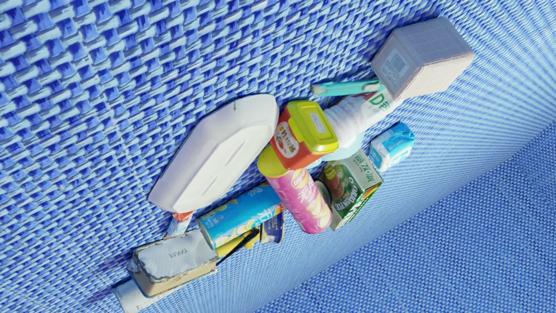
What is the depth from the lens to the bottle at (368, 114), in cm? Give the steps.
Edges: (337, 139), (403, 100)
Physical size parallel to the image plane ≈ 12.9 cm
Size in the image = √((403 - 337)² + (139 - 100)²) = 77 px
Focal length ≈ 520 px
Depth = focal length × physical size / size in the image = 520 × 12.9 / 77 = 87.1 cm
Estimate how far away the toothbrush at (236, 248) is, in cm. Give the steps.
Edges: (217, 265), (258, 229)
Physical size parallel to the image plane ≈ 12.9 cm
Size in the image = √((258 - 217)² + (265 - 229)²) = 55 px
Depth = focal length × physical size / size in the image = 520 × 12.9 / 55 = 122.0 cm
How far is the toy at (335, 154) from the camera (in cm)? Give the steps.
Edges: (307, 169), (364, 134)
Physical size parallel to the image plane ≈ 12.6 cm
Size in the image = √((364 - 307)² + (169 - 134)²) = 67 px
Depth = focal length × physical size / size in the image = 520 × 12.6 / 67 = 97.8 cm
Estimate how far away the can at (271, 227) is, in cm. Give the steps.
Edges: (279, 212), (279, 243)
Physical size parallel to the image plane ≈ 6.8 cm
Size in the image = 243 - 212 = 31 px
Depth = focal length × physical size / size in the image = 520 × 6.8 / 31 = 114.1 cm
